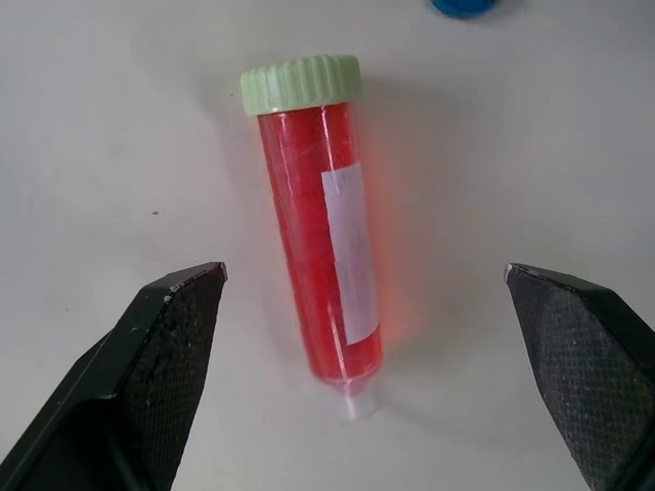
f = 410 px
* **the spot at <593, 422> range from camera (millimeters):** 69
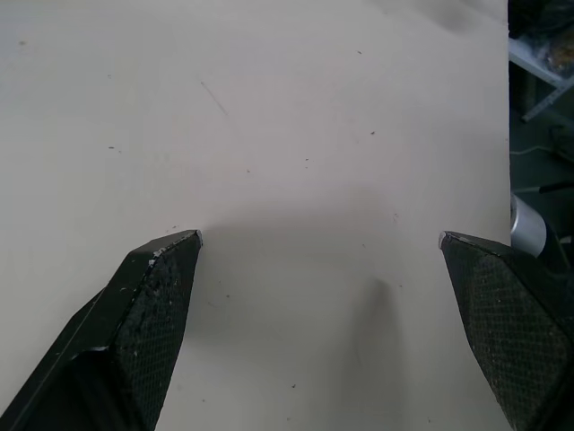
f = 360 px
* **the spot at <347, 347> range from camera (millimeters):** 101
